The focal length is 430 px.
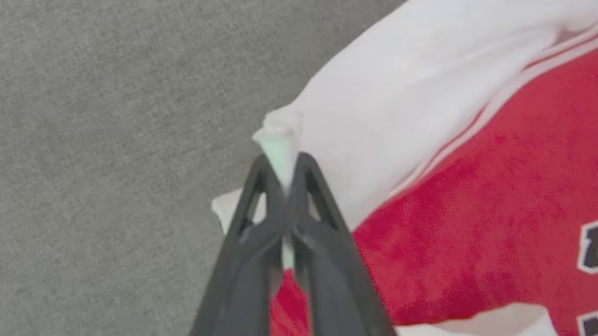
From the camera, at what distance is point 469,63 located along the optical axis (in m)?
0.148

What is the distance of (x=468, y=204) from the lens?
20.6 cm

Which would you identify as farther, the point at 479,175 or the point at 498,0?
the point at 479,175

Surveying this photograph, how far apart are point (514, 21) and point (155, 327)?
0.676ft

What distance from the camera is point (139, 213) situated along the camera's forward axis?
0.214m

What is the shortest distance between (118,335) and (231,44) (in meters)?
0.152

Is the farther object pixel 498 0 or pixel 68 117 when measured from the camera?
pixel 68 117

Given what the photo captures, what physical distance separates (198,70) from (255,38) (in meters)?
0.033

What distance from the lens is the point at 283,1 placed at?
0.670 ft

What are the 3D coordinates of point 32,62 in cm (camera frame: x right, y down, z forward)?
(-13.8, -5.4, 21.3)

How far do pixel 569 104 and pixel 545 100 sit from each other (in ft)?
0.037

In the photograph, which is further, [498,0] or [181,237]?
[181,237]

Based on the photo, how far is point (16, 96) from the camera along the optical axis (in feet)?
0.704

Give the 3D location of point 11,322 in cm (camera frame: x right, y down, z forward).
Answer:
(-14.2, 7.7, 22.1)

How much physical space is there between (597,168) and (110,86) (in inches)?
9.39

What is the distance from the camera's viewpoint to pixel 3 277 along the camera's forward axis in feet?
0.719

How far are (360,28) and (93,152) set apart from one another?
14.6cm

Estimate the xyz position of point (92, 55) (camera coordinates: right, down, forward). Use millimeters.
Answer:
(-105, -57, 211)

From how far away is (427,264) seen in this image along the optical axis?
207 millimetres

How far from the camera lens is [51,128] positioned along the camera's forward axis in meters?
0.214

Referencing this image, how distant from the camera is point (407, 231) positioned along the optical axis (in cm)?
20.6
